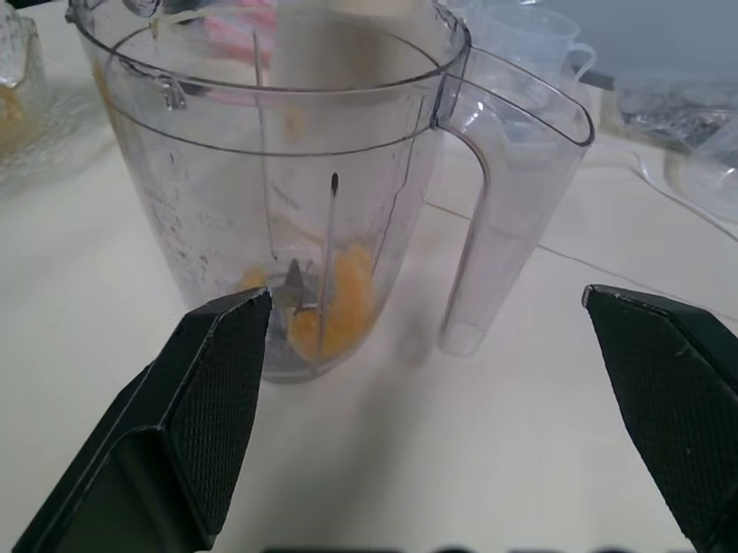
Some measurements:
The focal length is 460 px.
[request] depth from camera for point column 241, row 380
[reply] 3.2 inches
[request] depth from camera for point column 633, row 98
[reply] 20.6 inches
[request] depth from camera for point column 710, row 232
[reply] 15.9 inches
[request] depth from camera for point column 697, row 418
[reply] 2.6 inches
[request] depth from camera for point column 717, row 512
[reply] 2.5 inches
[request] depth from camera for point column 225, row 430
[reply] 2.9 inches
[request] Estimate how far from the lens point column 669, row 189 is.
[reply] 17.5 inches
